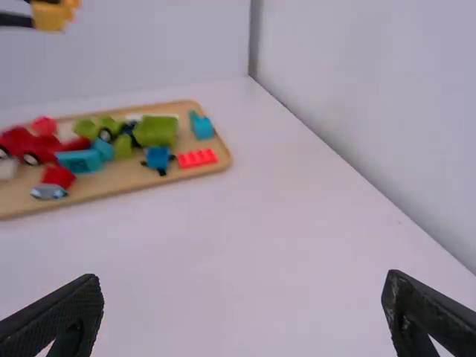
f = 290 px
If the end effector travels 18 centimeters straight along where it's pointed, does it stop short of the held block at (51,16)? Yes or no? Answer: yes
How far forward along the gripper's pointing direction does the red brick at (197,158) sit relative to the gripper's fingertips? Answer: 39.4 centimeters ahead.
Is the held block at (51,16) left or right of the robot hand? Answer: Pretty sure it's left.
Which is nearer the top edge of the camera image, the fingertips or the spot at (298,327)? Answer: The fingertips are closer to the top edge than the spot at (298,327).
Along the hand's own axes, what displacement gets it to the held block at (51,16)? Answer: Shift 17.7 centimeters left, 9.4 centimeters up and 24.0 centimeters forward.
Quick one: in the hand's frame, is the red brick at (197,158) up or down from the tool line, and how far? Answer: The gripper's vertical error to the red brick at (197,158), expressed in its own frame, is 10.7 centimeters down.
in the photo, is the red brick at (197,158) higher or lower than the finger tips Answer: In the photo, the red brick at (197,158) appears higher than the finger tips.
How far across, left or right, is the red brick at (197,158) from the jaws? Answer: Best guess: 7.3 centimeters left.
